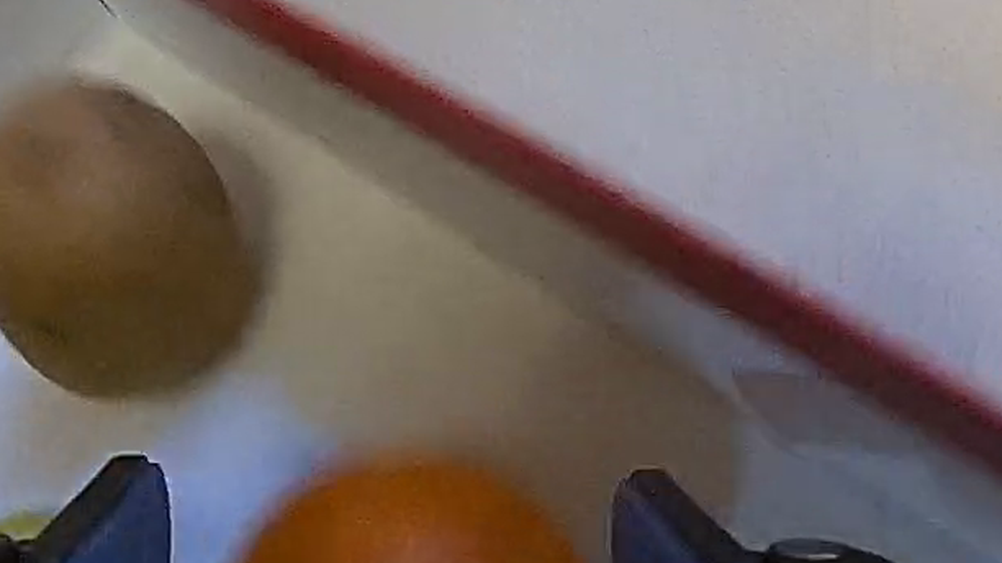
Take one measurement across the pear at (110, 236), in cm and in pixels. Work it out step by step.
Actual size ≈ 5.0 cm
Opposite edges: (6, 341), (202, 146)
Size in the image = √((202 − 6)² + (341 − 146)²) = 276 px
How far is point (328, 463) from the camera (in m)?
0.23
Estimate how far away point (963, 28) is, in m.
0.26
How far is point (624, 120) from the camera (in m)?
0.28
